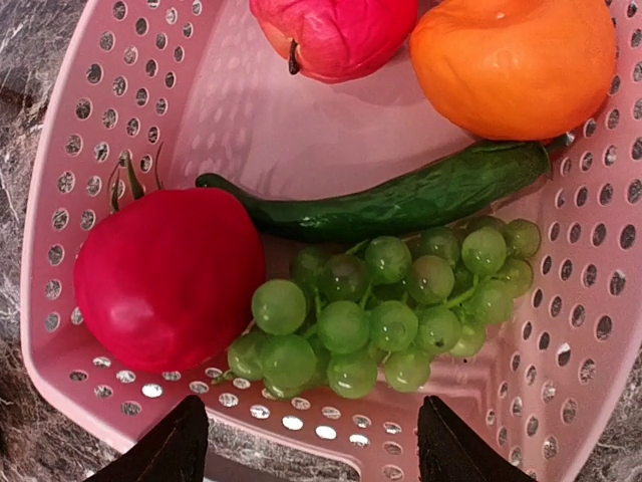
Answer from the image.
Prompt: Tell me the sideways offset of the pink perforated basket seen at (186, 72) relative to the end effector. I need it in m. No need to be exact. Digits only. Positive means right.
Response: -0.07

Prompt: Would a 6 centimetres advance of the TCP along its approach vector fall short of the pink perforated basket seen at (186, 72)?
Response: Yes.

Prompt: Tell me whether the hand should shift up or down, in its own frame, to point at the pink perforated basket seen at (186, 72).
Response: up

